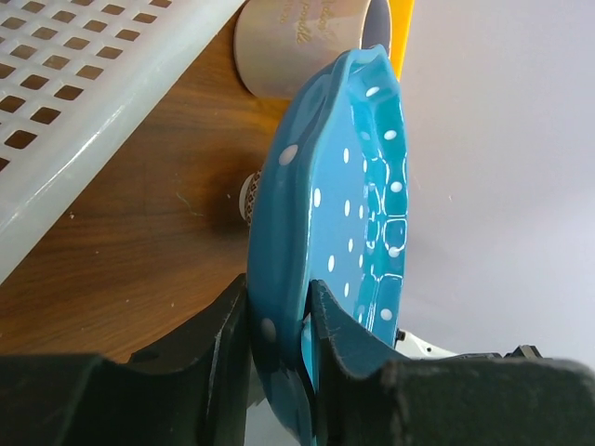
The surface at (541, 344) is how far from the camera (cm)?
68.9 cm
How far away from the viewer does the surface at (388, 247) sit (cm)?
27.2 cm
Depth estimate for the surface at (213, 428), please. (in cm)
7.2 cm
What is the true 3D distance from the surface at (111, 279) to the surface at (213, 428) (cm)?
20.8 cm
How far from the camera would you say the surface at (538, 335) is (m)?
0.689 m
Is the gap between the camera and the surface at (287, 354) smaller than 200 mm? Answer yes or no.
Yes
